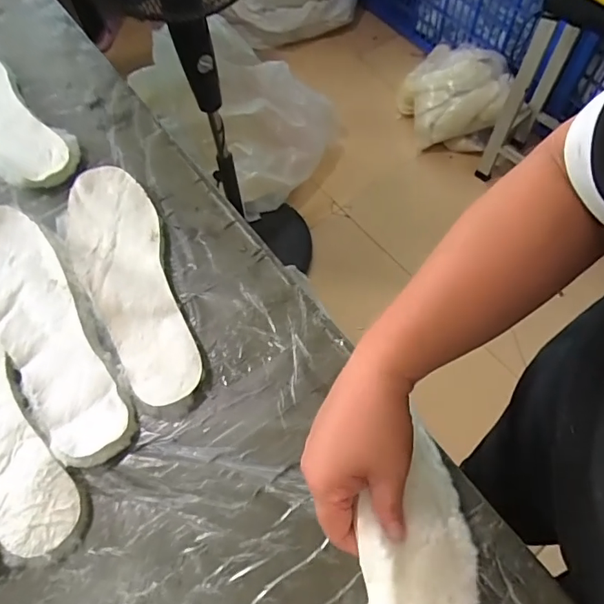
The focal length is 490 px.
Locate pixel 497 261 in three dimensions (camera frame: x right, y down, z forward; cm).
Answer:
(13.2, -2.7, 32.9)

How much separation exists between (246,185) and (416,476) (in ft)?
3.63

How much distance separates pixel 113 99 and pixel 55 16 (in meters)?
0.18

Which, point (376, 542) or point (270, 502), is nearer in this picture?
point (376, 542)

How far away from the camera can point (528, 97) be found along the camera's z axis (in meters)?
1.43

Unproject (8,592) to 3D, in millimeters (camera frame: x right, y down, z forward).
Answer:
(-229, 226, 376)

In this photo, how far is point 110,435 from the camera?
0.41 m

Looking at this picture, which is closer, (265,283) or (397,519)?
(397,519)

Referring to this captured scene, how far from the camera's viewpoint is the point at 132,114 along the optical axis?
590 mm

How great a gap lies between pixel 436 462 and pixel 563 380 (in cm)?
15.2

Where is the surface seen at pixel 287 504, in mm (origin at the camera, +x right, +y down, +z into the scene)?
(-12, 167, 397)

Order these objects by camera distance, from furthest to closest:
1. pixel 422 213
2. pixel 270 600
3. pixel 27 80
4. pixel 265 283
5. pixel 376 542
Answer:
pixel 422 213 > pixel 27 80 > pixel 265 283 > pixel 270 600 > pixel 376 542

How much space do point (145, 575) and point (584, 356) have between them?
396mm

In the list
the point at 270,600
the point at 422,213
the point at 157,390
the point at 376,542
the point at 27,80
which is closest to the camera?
the point at 376,542

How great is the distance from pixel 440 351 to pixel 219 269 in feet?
0.85

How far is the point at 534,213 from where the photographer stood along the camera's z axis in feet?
1.04

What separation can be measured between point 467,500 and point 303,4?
169.0 cm

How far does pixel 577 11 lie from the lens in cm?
108.2

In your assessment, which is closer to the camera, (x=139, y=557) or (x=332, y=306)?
(x=139, y=557)

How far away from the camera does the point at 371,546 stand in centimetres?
31.4

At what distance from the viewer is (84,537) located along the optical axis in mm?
392

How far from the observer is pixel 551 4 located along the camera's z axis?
111.8cm

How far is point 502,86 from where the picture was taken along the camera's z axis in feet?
4.79
